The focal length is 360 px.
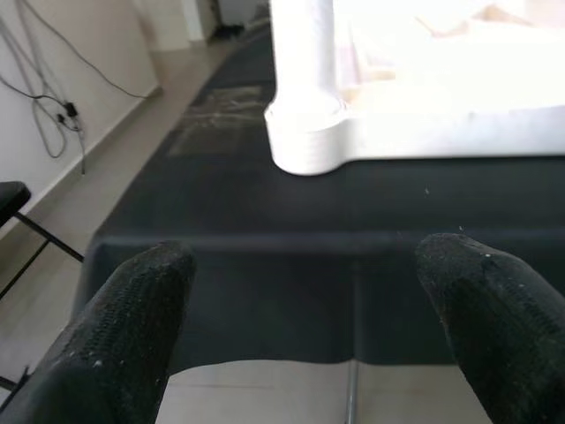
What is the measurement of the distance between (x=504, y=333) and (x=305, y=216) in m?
0.153

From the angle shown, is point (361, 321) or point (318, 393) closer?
point (361, 321)

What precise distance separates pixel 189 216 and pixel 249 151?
81 millimetres

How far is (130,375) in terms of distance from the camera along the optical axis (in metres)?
0.061

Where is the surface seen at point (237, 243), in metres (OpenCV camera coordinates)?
(-0.028, 0.017, 0.203)

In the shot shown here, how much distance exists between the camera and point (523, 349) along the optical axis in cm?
6.3

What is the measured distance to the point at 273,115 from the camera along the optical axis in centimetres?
22.6

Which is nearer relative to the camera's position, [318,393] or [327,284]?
[327,284]

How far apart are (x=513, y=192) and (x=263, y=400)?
0.780m

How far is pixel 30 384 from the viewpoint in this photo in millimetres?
55

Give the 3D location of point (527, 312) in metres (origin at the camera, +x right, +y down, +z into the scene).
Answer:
(0.043, 0.018, 0.064)

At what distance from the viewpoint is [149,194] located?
0.251 meters

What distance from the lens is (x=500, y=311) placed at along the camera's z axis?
0.068 m

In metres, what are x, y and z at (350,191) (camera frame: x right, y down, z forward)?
(0.039, -0.014, 0.227)

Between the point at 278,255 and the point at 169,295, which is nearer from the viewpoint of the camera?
the point at 169,295

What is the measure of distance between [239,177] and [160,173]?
2.54 inches

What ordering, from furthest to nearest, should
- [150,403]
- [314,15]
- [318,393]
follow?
1. [318,393]
2. [314,15]
3. [150,403]

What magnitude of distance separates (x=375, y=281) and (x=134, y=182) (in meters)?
0.182

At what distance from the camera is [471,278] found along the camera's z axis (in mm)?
76

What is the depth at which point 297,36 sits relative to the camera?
185 mm

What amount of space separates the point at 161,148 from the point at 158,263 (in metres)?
0.243

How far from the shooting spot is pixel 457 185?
0.222 metres

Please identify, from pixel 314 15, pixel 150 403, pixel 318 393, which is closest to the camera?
pixel 150 403
